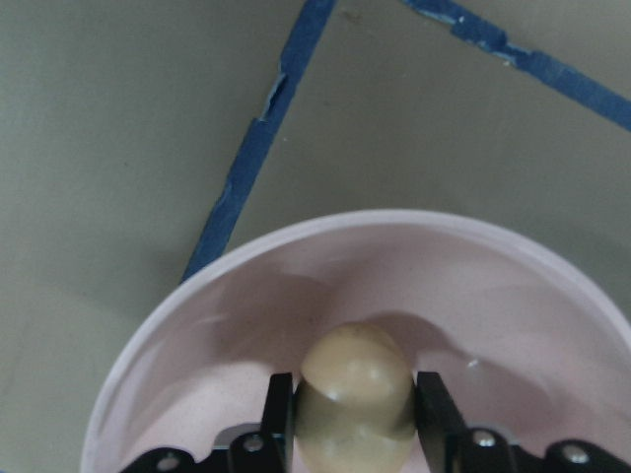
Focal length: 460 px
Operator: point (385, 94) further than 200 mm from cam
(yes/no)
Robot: no
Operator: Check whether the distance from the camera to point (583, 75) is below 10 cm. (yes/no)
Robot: no
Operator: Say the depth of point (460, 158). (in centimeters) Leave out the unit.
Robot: 17.1
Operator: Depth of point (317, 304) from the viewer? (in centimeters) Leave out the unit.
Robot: 16.1
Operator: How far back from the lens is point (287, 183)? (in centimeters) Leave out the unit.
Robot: 16.9
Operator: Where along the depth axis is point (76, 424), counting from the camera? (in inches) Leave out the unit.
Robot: 7.0
